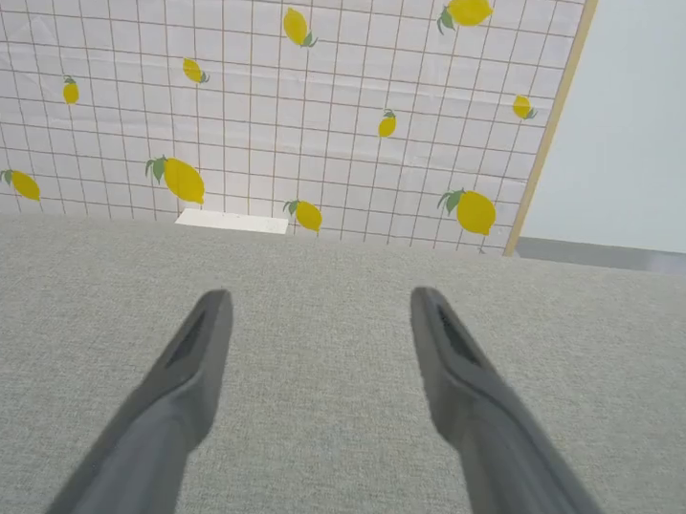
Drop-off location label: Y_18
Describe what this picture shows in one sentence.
Two dark, blurry gripper fingers reach over an empty grey textured surface, with a white lemon-and-grid backdrop behind it and a plain pale area to the right.
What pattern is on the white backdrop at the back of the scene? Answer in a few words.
Yellow lemons on grid lines
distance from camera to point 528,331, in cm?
33.2cm
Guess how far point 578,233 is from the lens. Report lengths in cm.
115.0cm
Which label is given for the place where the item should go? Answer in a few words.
Y_18
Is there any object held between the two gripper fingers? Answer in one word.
No
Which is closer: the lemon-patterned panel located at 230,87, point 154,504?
point 154,504
